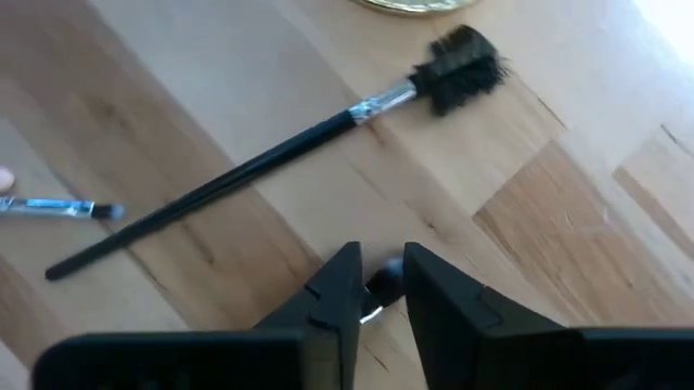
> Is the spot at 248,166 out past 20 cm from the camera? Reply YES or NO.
NO.
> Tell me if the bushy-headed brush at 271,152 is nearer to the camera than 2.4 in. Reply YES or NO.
NO.
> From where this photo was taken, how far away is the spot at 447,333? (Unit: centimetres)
7.1 cm.
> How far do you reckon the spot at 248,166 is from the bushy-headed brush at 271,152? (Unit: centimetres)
0.7 cm.
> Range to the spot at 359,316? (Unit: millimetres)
91 mm.
